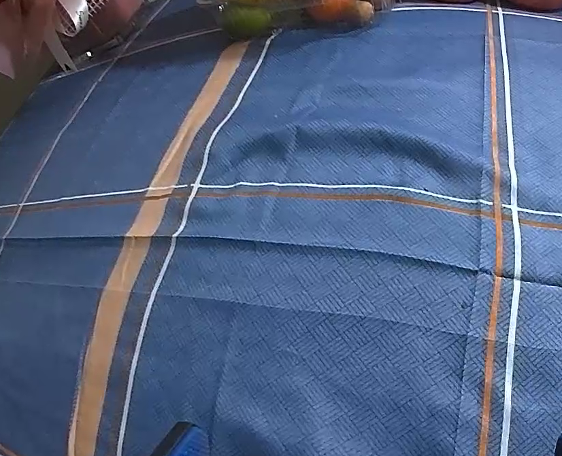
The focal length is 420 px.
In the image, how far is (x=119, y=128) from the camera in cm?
37.1

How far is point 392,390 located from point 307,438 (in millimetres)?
45

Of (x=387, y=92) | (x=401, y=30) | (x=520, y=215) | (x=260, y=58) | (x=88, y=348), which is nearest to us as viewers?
(x=520, y=215)

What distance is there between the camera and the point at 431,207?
217mm

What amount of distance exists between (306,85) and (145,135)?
142 mm

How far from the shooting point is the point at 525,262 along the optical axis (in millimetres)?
182

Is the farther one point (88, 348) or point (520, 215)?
point (88, 348)

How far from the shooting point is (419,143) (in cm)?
23.9

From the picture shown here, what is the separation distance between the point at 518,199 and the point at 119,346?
24.7cm

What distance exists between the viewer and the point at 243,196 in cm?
26.4

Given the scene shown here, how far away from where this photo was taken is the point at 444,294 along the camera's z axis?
18.8cm

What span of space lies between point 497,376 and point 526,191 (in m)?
0.11

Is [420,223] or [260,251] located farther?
[260,251]

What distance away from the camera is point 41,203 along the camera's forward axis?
0.36 m

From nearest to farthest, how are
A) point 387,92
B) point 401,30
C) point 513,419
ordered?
point 513,419, point 387,92, point 401,30

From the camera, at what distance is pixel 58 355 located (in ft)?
0.83

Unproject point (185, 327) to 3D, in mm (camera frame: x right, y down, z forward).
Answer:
(-55, 54, 227)

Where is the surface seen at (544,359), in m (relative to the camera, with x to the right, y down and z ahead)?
(0.118, 0.057, 0.155)

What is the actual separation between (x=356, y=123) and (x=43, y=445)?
296 millimetres

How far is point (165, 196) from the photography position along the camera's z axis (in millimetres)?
291

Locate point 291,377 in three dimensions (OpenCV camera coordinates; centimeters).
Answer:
(0.4, 7.1, 19.1)

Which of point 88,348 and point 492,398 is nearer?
point 492,398

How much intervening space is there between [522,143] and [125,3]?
1.770 feet
